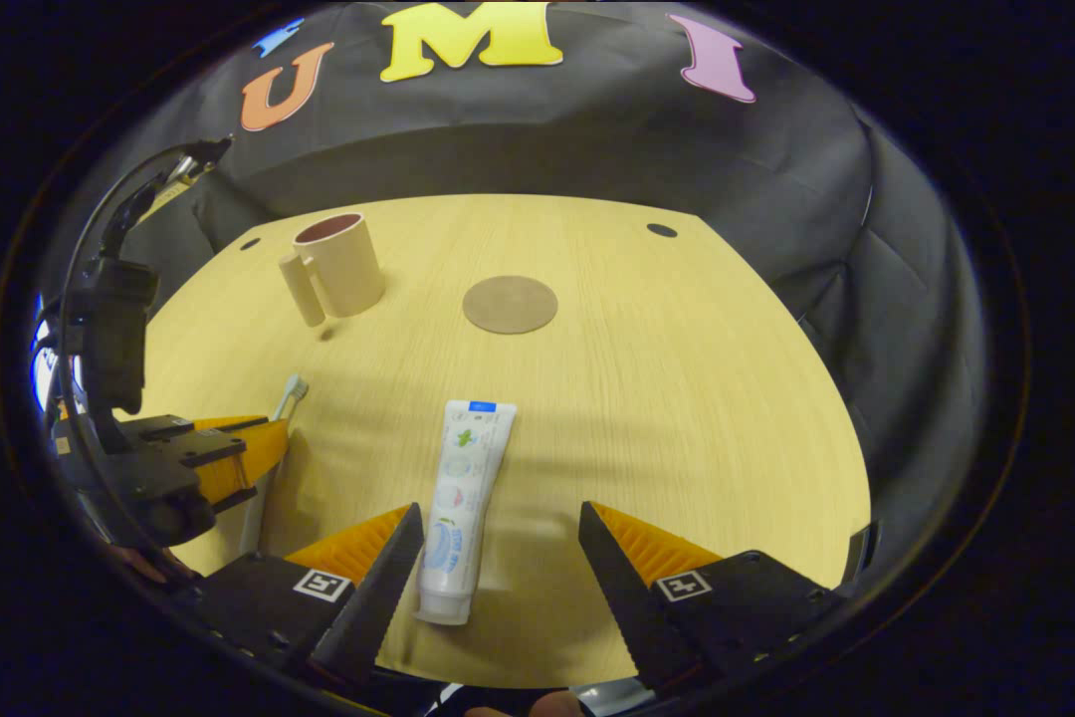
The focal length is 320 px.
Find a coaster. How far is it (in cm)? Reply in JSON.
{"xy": [511, 304], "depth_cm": 30.2}
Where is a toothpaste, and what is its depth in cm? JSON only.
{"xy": [463, 498], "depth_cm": 16.6}
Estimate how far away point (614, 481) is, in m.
0.19
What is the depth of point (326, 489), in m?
0.18
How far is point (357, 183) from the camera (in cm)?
53.0
